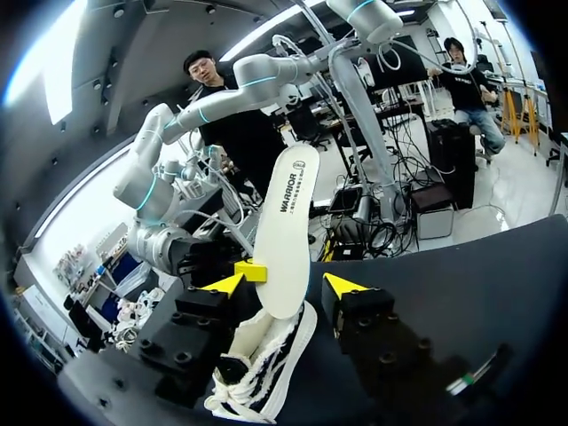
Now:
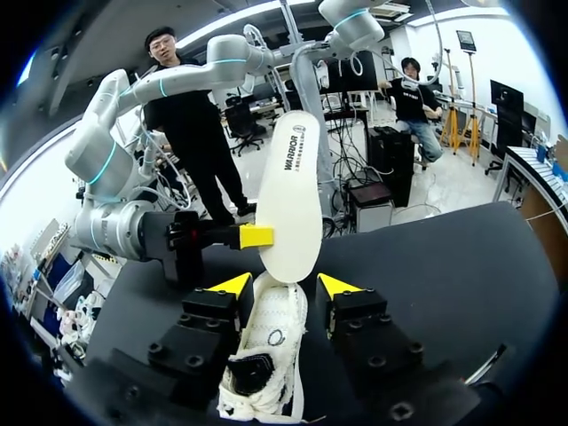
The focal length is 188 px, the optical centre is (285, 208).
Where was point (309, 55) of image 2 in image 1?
[345, 55]
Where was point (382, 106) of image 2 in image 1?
[441, 94]
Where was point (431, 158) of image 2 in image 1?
[495, 149]
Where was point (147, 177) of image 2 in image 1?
[214, 186]
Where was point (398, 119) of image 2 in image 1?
[456, 108]
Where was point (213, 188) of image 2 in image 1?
hidden
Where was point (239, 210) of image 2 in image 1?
hidden
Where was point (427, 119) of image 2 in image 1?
[485, 105]
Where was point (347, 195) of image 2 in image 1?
[409, 198]
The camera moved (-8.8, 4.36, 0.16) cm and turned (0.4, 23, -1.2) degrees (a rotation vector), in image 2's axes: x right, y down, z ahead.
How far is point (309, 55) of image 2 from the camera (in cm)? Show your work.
In image 1: (345, 55)
Lens distortion: too large to triangulate
Depth ≈ 69.4 cm
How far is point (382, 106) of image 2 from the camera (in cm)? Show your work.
In image 1: (441, 94)
Lens distortion: too large to triangulate
Depth ≈ 376.8 cm
